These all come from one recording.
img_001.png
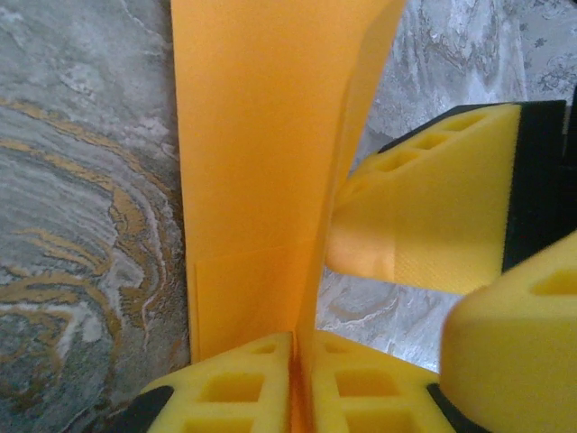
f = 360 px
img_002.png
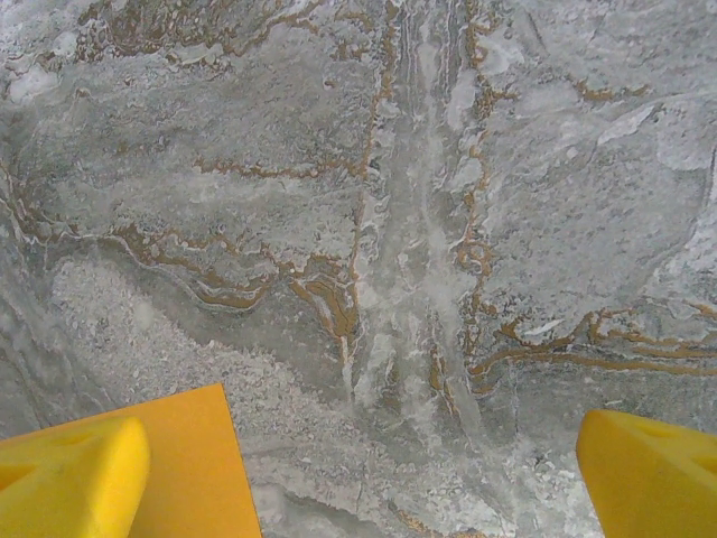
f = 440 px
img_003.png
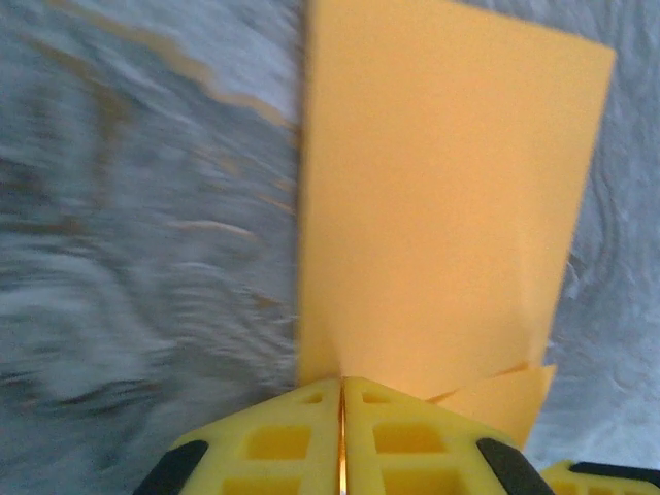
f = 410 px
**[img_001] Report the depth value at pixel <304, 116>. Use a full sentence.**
The z-distance from the camera to pixel <304, 116> is 4.1 inches.

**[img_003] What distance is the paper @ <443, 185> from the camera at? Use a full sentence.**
The range from the camera to the paper @ <443, 185> is 3.8 inches.

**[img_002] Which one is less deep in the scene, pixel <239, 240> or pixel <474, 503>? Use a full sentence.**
For pixel <239, 240> versus pixel <474, 503>, closer to the camera is pixel <474, 503>.

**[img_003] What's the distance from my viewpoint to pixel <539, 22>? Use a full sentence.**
Seen from the camera, pixel <539, 22> lies at a depth of 4.1 inches.

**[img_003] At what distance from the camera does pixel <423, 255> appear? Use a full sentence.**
The distance from the camera to pixel <423, 255> is 3.9 inches.

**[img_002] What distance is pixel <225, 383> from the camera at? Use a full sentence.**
The z-distance from the camera to pixel <225, 383> is 6.8 inches.

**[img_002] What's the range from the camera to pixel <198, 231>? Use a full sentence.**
Seen from the camera, pixel <198, 231> lies at a depth of 6.9 inches.

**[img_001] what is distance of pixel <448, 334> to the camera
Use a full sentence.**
The camera sees pixel <448, 334> at a depth of 1.8 inches.

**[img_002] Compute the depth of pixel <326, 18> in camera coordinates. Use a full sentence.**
As far as I can tell, pixel <326, 18> is 5.9 inches from the camera.

